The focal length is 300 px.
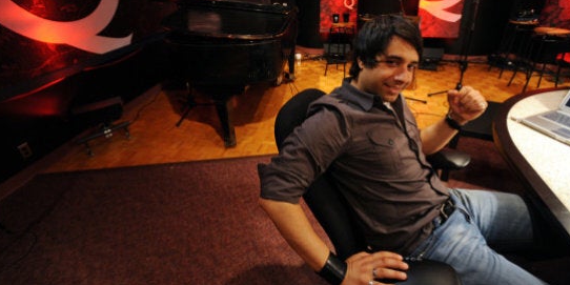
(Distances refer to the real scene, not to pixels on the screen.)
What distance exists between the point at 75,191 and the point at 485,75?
575cm

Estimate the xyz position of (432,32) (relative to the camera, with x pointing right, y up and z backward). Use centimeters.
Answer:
(250, 187, -521)

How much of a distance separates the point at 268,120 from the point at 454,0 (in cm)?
378

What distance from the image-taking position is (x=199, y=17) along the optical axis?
3211 mm

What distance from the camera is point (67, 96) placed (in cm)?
285

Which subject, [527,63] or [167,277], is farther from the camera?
[527,63]

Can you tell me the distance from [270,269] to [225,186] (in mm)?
891

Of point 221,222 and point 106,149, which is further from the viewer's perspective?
point 106,149

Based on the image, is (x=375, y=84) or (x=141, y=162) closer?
(x=375, y=84)

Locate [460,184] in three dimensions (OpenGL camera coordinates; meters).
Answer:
(1.33, -0.32, -2.31)

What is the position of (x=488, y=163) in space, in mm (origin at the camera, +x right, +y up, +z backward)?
(1721, -181, -2584)

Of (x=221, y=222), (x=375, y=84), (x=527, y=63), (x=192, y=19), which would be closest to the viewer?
(x=375, y=84)

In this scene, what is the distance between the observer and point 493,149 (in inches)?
109

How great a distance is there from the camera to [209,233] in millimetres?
1975

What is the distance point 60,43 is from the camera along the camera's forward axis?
9.39 ft

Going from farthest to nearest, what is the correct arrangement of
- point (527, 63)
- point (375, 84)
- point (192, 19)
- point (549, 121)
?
1. point (527, 63)
2. point (192, 19)
3. point (549, 121)
4. point (375, 84)

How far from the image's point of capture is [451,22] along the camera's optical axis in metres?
5.09

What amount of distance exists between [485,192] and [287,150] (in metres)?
0.97

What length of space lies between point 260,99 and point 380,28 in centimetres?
316

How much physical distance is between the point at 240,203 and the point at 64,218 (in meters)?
1.30

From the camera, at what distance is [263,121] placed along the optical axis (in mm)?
3539

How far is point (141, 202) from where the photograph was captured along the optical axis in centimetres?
227

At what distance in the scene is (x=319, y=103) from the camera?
1.01 metres
